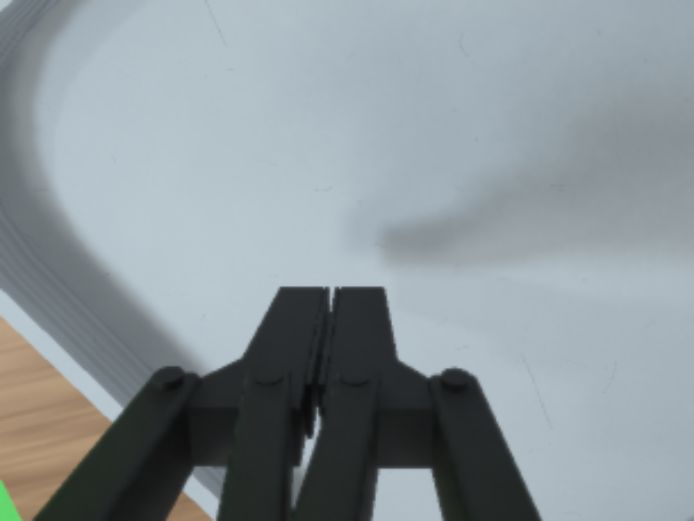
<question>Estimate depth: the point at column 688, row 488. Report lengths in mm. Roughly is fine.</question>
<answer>176</answer>
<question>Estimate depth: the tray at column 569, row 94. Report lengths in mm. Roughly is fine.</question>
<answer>138</answer>
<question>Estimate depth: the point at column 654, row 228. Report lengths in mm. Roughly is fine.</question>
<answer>149</answer>
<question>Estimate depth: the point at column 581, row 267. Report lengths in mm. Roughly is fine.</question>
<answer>154</answer>
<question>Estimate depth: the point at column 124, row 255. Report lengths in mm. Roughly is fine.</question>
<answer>163</answer>
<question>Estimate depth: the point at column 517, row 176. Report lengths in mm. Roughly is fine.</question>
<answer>146</answer>
